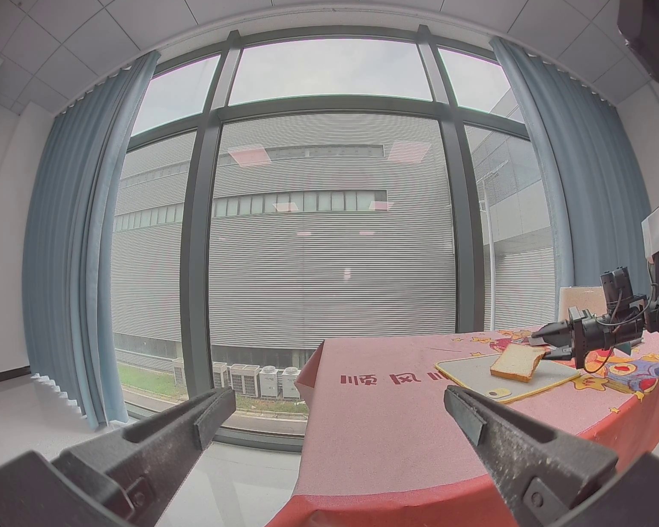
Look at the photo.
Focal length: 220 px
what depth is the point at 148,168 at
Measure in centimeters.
roughly 122.9 cm
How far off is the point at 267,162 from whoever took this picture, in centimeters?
roughly 124.3 cm
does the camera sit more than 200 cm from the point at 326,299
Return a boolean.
false
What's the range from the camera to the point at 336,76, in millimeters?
roughly 1288 mm
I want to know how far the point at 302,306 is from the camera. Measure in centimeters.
roughly 116.0 cm
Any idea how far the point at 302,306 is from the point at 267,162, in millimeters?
roughly 859 mm
